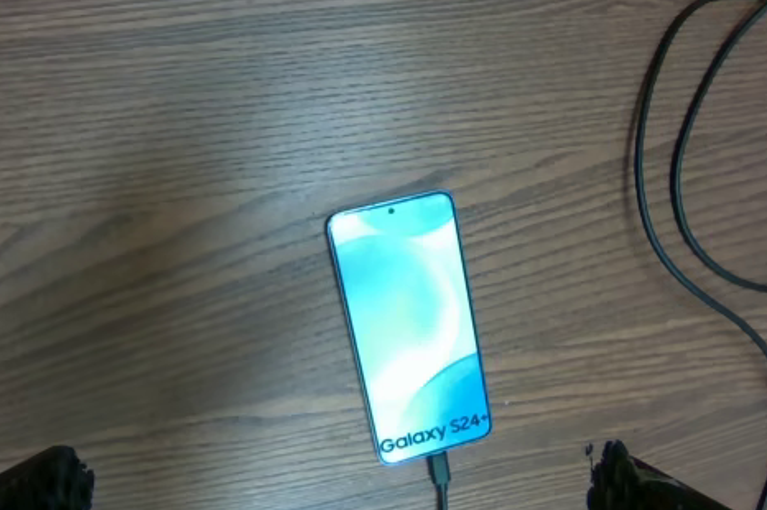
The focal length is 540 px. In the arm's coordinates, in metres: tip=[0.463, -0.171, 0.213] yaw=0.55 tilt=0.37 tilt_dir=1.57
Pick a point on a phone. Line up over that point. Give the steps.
Phone: at (394, 237)
Going straight down, the gripper lands at: (267, 295)
Offset right in the image ≈ 0.071 m
Offset up in the image ≈ 0.034 m
Image right, in the arm's axes = (cos(yaw), sin(yaw)) = (cos(0.55), sin(0.55)) = (0.853, 0.523)
Image up, in the arm's axes = (-sin(yaw), cos(yaw)) = (-0.523, 0.853)
Move = offset right × image right + offset up × image up = 0.071 × (0.853, 0.523) + 0.034 × (-0.523, 0.853) = (0.043, 0.066) m
New position = tip + move = (0.463, -0.171) + (0.043, 0.066) = (0.506, -0.105) m
Distance to move = √(0.043² + 0.066²) = 0.079 m
Already lined up (within 0.02 m)? 0.079 ≥ 0.02, so no
